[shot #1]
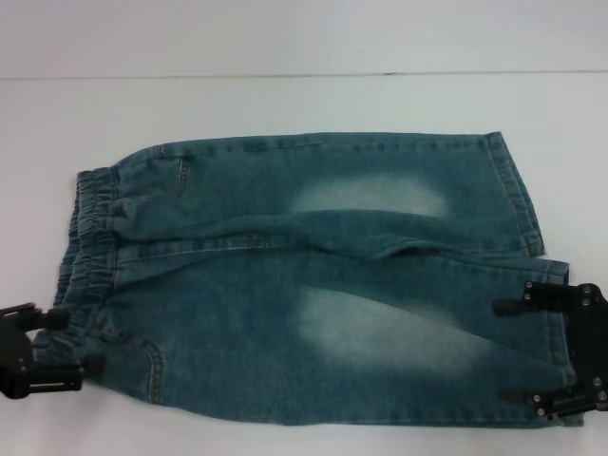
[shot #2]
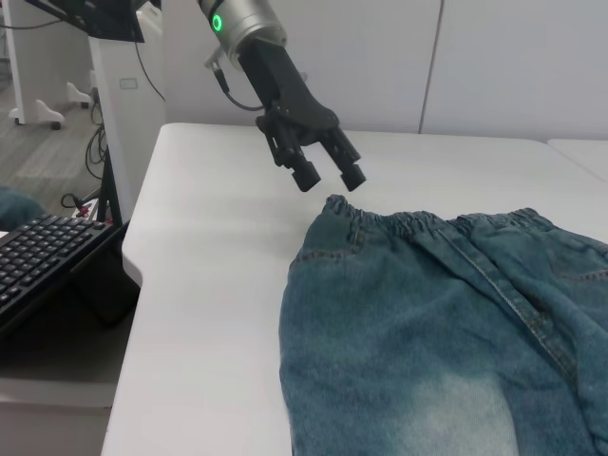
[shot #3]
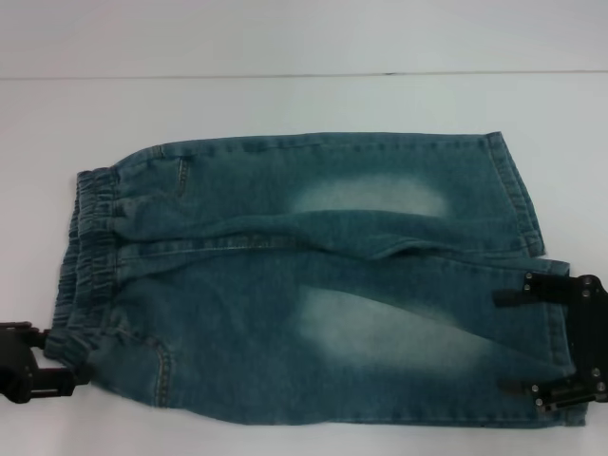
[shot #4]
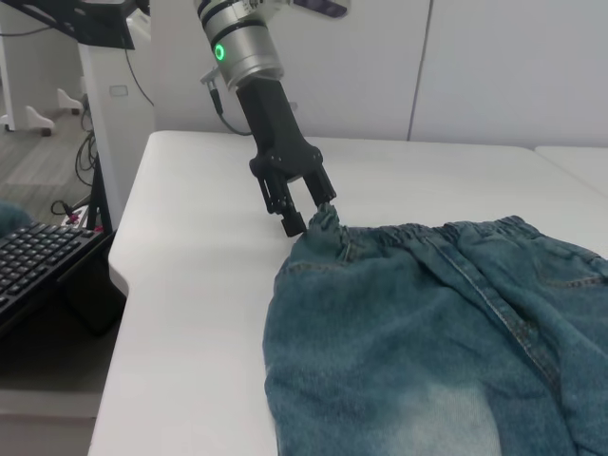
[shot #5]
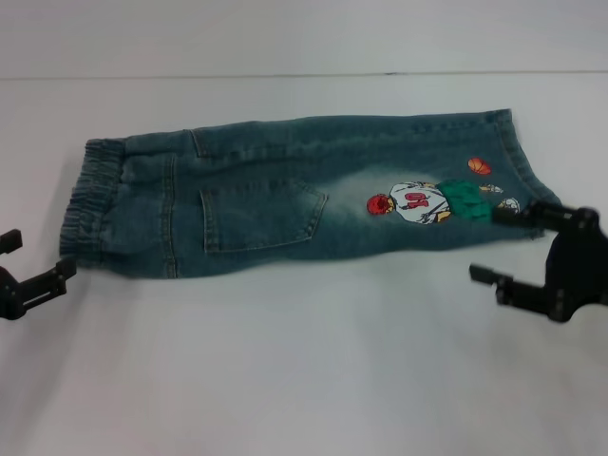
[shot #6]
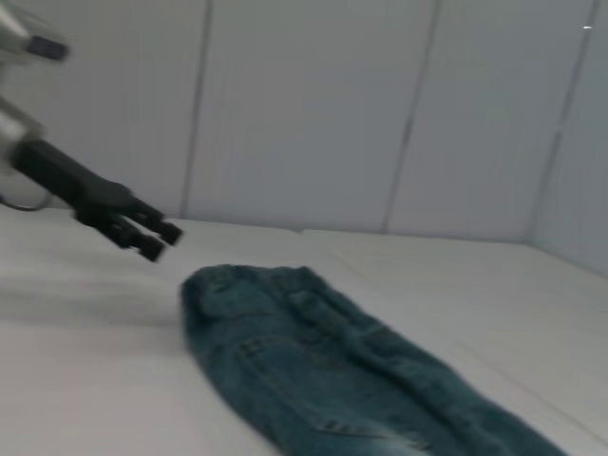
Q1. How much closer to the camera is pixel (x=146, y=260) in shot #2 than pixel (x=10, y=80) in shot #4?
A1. 82.8 in

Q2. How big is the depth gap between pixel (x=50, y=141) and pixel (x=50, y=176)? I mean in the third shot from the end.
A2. 14.5 in

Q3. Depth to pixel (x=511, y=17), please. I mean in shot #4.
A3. 32.1 in

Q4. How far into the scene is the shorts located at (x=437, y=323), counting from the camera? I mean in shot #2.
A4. 17.1 in

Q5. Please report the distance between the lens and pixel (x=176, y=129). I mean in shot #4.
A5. 34.0 in

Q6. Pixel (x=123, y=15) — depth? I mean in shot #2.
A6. 56.1 in

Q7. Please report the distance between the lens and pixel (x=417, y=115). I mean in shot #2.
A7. 34.4 in

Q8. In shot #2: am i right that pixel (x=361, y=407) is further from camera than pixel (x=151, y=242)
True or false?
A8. false

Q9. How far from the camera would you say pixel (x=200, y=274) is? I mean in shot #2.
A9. 18.6 in

